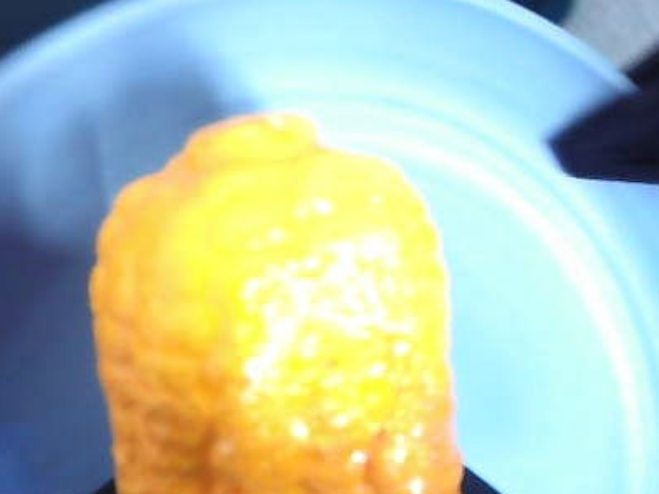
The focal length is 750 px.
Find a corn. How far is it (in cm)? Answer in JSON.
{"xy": [277, 408], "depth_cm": 8.2}
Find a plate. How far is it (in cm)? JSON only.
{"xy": [616, 358], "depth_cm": 19.4}
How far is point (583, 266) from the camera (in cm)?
19.4
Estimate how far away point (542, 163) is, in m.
0.190
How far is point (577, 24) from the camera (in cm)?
30.6
